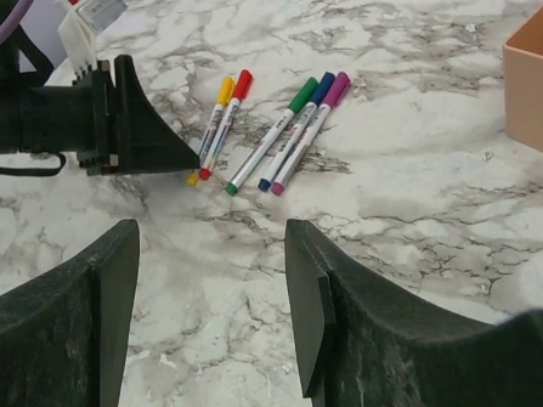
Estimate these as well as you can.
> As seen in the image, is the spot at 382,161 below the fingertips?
no
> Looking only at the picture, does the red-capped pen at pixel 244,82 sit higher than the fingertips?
yes
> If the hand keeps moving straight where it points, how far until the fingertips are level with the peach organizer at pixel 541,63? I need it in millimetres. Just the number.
144
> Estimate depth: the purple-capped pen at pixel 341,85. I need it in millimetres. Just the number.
452
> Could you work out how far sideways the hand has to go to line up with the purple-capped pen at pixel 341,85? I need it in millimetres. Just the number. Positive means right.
+113
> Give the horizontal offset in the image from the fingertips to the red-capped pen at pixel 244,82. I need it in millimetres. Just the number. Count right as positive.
+23
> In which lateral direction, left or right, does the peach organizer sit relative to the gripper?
right
